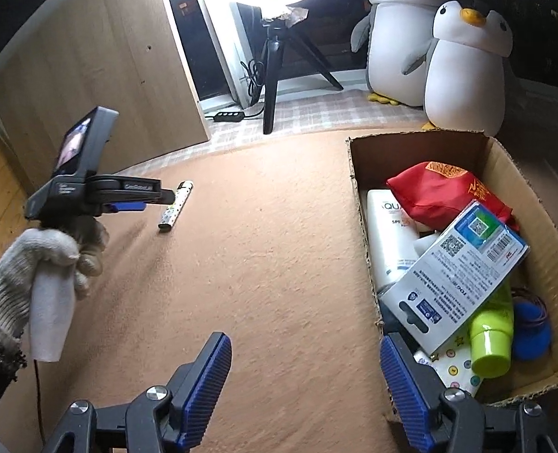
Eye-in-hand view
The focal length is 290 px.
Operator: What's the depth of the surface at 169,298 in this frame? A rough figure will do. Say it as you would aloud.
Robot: twenty-nine centimetres
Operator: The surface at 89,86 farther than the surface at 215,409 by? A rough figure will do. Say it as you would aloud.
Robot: twenty-one centimetres
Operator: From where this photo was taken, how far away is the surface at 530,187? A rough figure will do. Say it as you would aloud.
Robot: nineteen centimetres
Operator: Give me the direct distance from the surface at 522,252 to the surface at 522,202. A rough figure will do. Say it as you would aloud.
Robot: nine centimetres
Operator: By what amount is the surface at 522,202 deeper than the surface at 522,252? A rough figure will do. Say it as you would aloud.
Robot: five centimetres
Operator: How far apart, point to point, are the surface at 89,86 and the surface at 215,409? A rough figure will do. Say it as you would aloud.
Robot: fifty-eight centimetres
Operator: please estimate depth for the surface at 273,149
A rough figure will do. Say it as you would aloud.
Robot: forty-one centimetres
